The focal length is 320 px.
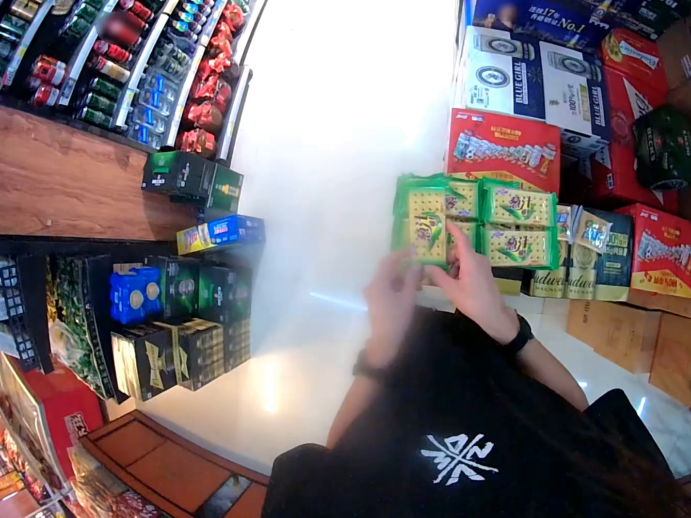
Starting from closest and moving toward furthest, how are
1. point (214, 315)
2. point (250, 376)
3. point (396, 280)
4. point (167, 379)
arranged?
point (396, 280), point (167, 379), point (214, 315), point (250, 376)

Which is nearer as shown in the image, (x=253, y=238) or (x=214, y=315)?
(x=214, y=315)

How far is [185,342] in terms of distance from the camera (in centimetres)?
117.5

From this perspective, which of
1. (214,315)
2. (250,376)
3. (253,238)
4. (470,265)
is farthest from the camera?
(250,376)

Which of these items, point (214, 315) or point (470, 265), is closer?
point (470, 265)

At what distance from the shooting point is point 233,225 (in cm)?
137.9

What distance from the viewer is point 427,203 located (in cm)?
46.0

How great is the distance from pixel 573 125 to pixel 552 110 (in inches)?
2.63

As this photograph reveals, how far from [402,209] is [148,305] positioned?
1.103 meters

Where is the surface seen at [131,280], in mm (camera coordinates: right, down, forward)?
(-824, 78, 1010)

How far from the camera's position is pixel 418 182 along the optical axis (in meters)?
0.473

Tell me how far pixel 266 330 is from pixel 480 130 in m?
1.439

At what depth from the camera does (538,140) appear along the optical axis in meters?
0.606

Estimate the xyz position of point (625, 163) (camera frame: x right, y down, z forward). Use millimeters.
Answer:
(738, -263, 571)

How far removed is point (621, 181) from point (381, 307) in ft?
2.396

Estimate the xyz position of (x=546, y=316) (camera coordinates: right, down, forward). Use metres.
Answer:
(0.929, 0.273, 1.245)

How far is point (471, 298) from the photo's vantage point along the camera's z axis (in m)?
0.396

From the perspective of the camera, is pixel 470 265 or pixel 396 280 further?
pixel 396 280

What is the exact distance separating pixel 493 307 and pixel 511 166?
1.319 ft

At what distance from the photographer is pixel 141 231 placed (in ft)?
4.429

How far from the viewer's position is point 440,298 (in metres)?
0.422

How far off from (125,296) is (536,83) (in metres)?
1.458

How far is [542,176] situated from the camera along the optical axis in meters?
0.613
